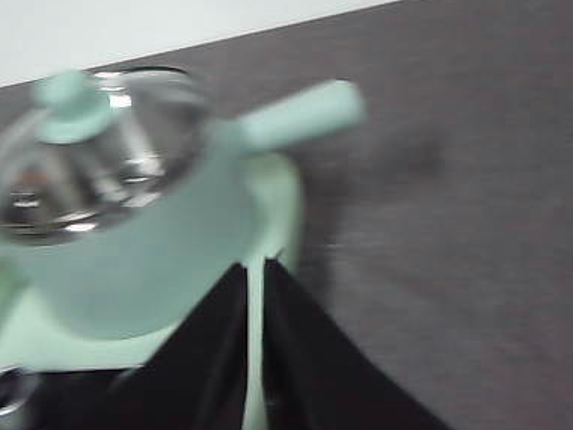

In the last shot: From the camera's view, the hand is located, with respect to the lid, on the right.
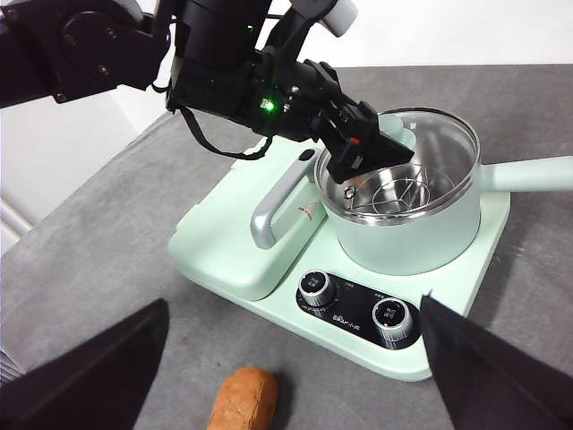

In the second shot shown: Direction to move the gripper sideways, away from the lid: left.
